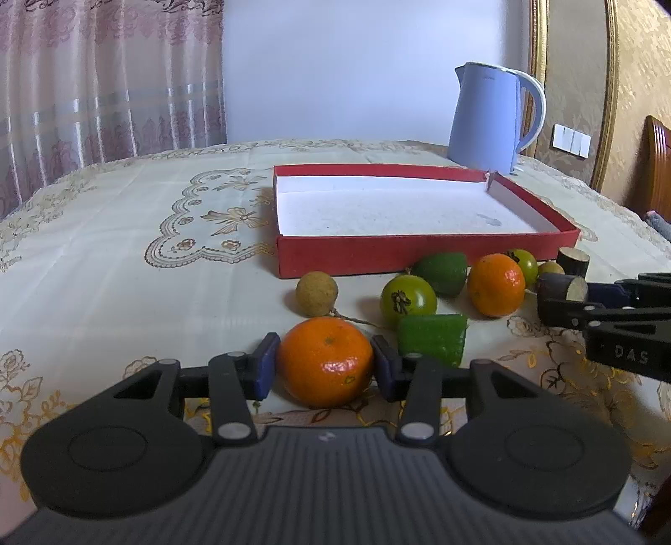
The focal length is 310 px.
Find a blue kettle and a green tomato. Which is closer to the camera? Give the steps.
Blue kettle: at (485, 141), depth ~ 53.2 cm
Green tomato: at (406, 294), depth ~ 16.9 cm
Depths: 16.9 < 53.2
Closer: green tomato
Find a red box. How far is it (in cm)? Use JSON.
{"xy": [373, 208], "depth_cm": 33.7}
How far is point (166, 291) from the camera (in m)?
0.207
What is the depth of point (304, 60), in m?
1.060
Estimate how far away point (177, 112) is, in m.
1.024
